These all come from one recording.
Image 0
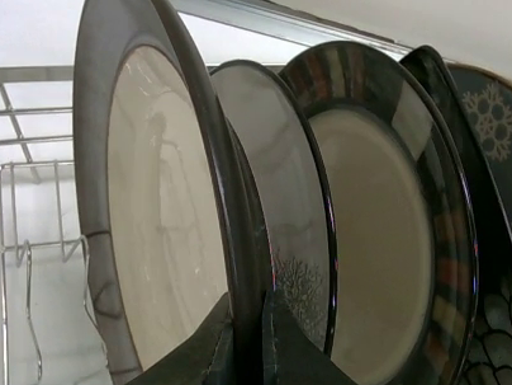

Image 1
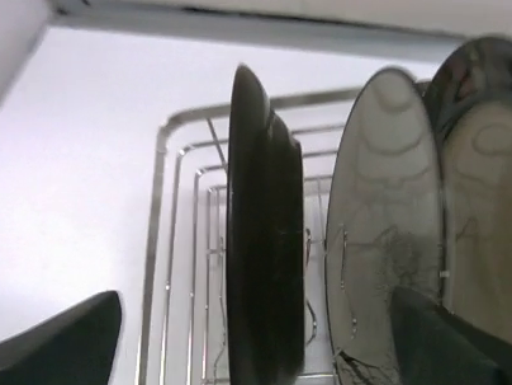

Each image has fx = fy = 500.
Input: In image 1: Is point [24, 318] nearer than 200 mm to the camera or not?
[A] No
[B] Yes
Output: A
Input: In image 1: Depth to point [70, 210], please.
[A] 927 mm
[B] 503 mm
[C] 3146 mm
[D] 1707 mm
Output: B
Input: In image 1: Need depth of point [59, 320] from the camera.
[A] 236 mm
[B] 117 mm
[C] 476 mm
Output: B
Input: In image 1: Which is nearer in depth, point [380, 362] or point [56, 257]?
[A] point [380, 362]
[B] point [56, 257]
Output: A
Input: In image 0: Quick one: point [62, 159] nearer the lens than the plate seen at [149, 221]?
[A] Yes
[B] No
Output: B
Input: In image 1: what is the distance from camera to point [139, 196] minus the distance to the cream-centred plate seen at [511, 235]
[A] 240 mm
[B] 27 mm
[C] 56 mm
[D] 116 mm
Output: A
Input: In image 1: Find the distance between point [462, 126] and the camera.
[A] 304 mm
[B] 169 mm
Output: A
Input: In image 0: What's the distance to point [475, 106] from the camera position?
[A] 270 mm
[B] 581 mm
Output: A
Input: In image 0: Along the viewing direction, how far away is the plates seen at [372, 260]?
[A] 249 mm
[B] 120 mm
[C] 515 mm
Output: A
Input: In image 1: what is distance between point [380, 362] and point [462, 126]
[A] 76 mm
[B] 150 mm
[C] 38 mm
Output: B
